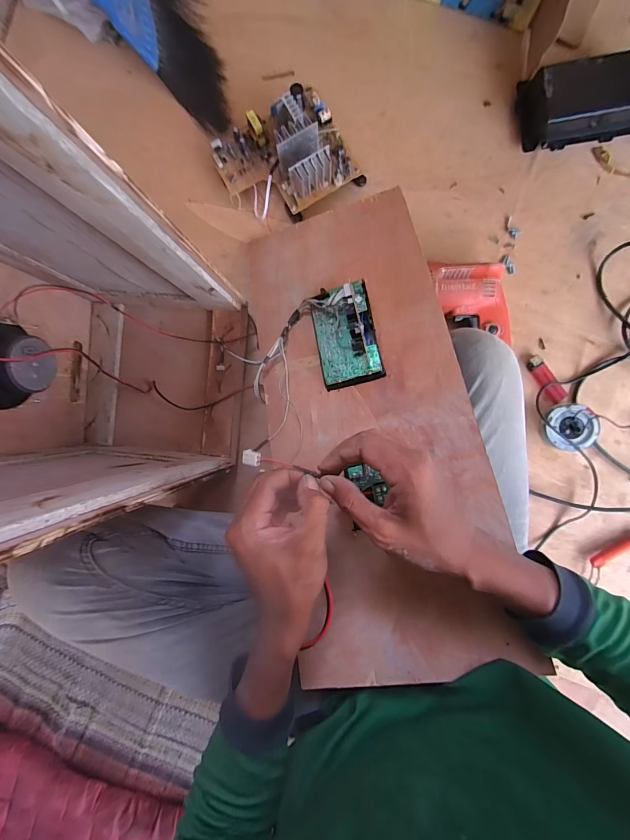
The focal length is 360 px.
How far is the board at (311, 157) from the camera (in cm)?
53.3
